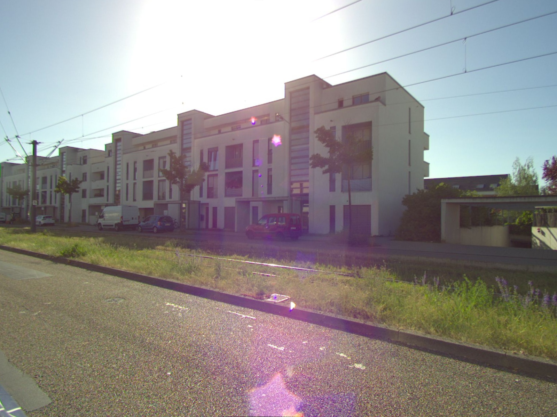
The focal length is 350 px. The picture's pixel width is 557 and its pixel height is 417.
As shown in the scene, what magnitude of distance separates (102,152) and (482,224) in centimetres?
5698

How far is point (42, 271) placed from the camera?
8551 mm

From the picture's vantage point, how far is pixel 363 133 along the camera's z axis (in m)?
28.3

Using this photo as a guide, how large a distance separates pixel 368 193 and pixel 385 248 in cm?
873

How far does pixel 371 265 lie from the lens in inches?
410

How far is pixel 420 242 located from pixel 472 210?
27.3 feet

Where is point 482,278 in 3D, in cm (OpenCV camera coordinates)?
(493, 166, 869)

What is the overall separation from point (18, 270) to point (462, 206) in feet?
79.5

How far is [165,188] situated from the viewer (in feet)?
137

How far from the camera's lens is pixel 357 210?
2698 centimetres

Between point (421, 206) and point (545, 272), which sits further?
point (421, 206)

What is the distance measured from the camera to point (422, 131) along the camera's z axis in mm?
35358

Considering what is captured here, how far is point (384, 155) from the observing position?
26949mm

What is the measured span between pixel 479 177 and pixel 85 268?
242 ft

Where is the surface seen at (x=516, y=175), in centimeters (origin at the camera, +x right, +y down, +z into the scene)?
(3431, -465, 5203)

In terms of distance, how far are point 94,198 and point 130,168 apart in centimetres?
1606

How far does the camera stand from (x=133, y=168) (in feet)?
152

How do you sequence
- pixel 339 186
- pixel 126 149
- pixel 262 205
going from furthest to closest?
pixel 126 149 → pixel 262 205 → pixel 339 186

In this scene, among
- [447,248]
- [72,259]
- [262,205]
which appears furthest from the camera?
[262,205]

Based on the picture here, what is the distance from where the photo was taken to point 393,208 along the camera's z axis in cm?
2823

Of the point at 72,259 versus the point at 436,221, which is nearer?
the point at 72,259

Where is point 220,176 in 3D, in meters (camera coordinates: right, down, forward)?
(-6.01, -3.28, 35.90)

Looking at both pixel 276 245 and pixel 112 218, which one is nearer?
pixel 276 245
